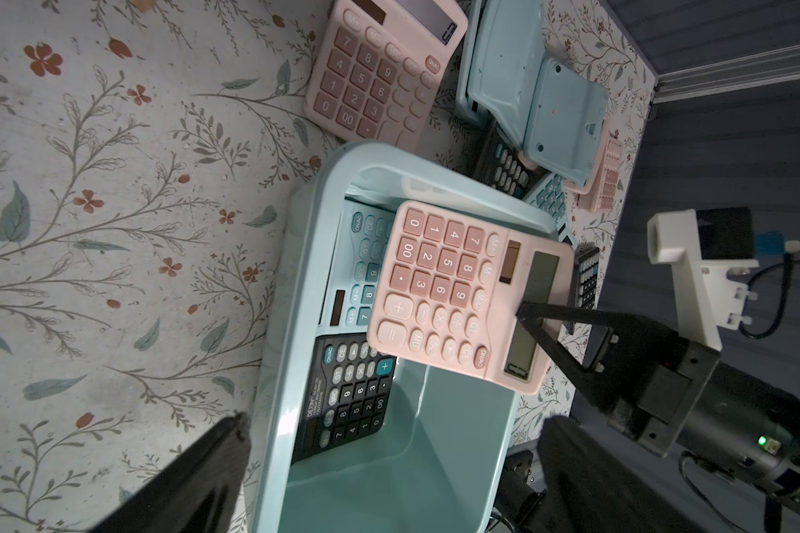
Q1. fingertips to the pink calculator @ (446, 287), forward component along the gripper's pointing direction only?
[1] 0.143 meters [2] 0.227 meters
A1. [1] 0.143 meters

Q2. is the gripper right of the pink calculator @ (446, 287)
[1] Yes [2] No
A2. [2] No

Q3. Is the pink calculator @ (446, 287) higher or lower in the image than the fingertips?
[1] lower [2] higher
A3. [2] higher

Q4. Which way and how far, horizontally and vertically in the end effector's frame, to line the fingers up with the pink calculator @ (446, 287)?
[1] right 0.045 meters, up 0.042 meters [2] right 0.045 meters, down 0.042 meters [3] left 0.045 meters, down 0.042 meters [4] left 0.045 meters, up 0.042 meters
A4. [2] right 0.045 meters, down 0.042 meters

